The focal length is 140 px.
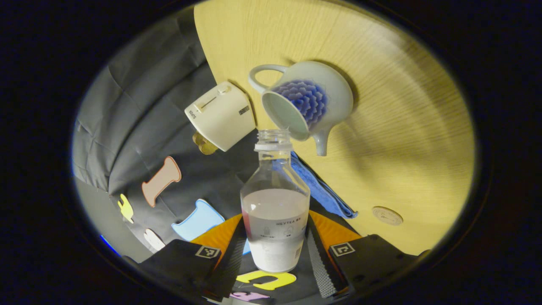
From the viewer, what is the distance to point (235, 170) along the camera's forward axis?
52.3 cm

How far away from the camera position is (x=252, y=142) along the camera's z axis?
0.553 metres

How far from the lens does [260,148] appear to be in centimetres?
10.4

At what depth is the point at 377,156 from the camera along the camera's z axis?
0.149 m

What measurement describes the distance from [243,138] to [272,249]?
1.665ft

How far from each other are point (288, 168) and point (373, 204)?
0.293 meters

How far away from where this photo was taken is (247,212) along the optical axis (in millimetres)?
99

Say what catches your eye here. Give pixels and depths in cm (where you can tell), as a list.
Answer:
- round coaster [387,215]
- blue cloth [323,188]
- teapot [307,101]
- worktop [402,127]
- water bottle [275,220]
- white toaster [220,116]: 31.4 cm

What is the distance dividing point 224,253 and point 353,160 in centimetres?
24.1

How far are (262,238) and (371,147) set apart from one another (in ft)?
0.597

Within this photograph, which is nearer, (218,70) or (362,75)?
(362,75)

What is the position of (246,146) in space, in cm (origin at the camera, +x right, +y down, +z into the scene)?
(-10.2, -4.0, 54.7)

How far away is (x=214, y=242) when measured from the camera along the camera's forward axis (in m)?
0.077

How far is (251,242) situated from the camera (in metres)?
0.104

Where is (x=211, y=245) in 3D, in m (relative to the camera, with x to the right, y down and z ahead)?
(-0.044, 0.076, 0.072)

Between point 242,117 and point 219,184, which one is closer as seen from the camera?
point 242,117

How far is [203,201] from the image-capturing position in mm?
482

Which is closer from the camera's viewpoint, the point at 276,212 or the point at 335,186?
the point at 276,212
